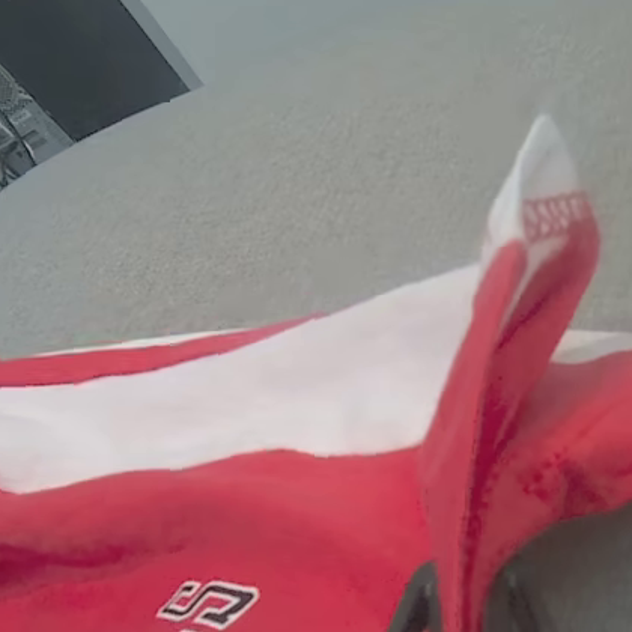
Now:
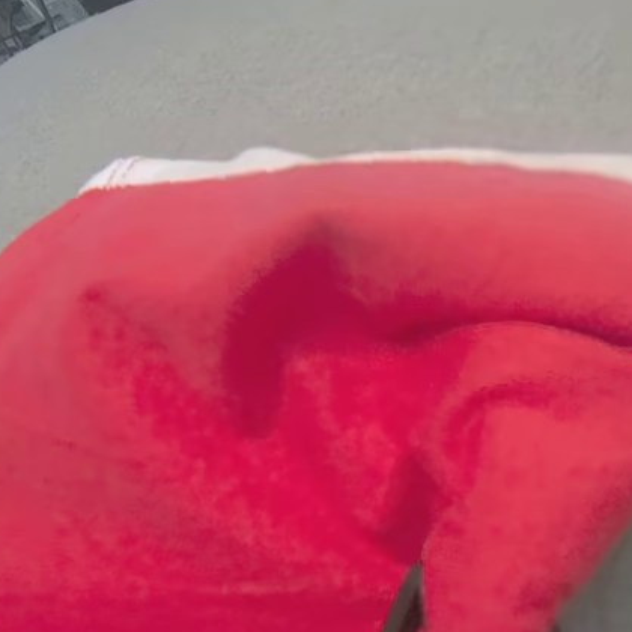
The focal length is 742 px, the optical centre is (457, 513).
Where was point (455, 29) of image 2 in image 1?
[370, 163]
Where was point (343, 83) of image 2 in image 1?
[281, 220]
